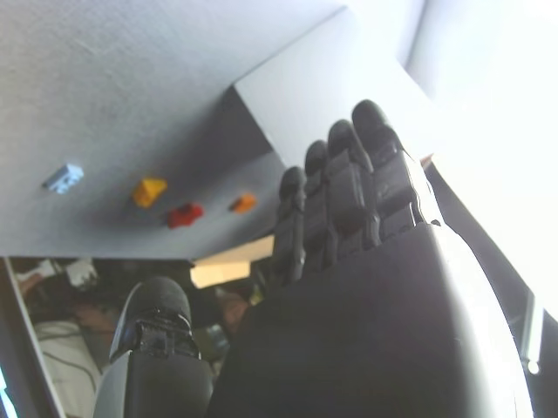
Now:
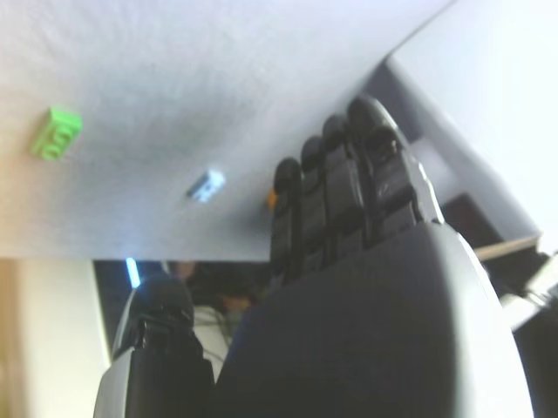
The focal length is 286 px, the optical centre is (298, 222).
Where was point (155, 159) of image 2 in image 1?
[9, 151]
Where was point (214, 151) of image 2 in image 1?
[72, 146]
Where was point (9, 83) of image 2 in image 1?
out of view
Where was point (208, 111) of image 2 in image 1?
[68, 112]
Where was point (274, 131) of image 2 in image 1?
[134, 133]
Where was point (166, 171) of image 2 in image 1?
[19, 163]
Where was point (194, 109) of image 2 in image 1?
[54, 110]
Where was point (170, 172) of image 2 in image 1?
[24, 164]
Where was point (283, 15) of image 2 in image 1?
[138, 49]
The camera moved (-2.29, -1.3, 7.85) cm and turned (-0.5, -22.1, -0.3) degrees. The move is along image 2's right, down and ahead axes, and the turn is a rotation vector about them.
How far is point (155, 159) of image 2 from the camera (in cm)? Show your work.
Same point in image 1: (9, 151)
Lens distortion: too large to triangulate
Estimated depth: about 22.5 cm
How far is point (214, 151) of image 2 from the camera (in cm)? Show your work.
Same point in image 1: (72, 146)
Lens distortion: small
Corrected for the turn = (72, 146) rotated by (0.5, 22.1, 0.3) degrees = (215, 157)
Parallax in y = 157 - 151 = 6 px, too small to triangulate
Estimated depth: about 24.3 cm
